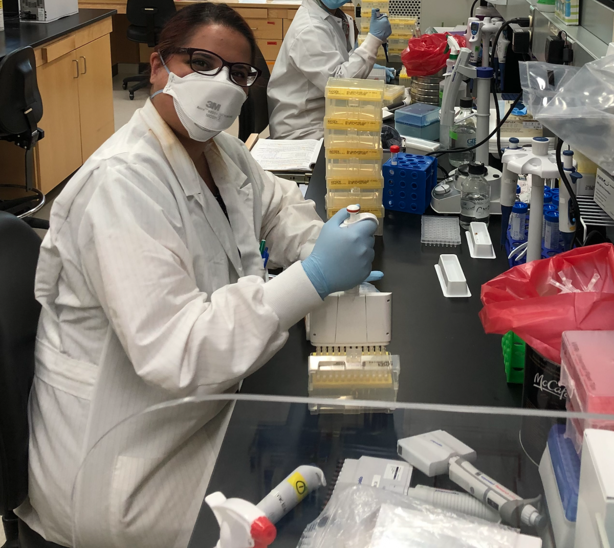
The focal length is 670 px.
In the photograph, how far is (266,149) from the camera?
236cm

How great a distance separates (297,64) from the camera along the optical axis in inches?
116

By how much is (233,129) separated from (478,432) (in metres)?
4.68

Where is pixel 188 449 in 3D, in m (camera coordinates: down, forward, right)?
(0.29, 1.11, -0.20)

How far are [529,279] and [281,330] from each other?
40 cm

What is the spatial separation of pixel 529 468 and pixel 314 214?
101 centimetres

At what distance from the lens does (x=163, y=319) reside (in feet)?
3.40

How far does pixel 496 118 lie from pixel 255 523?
1857 mm

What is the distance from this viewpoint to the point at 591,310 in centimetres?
90

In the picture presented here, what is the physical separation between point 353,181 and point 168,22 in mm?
596

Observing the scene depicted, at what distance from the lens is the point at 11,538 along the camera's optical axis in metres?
1.29

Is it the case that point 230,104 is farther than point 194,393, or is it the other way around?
point 230,104

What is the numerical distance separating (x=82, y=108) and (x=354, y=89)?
301 cm

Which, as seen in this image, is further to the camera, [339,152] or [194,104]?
[339,152]

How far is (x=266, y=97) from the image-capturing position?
10.0 feet

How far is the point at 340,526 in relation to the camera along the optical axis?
2.23 feet

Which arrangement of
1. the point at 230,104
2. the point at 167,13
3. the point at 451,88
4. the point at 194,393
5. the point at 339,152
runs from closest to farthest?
the point at 194,393 < the point at 230,104 < the point at 339,152 < the point at 451,88 < the point at 167,13

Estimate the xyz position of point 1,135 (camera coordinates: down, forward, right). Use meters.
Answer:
(-0.64, 3.13, -1.42)

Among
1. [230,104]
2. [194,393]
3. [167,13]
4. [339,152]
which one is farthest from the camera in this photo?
[167,13]

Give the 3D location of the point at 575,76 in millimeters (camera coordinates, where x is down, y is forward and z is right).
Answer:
(-375, 1278, 511)

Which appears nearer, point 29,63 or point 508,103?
point 508,103

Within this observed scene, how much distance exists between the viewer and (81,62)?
4.13m

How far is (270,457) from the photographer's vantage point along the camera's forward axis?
2.57 feet
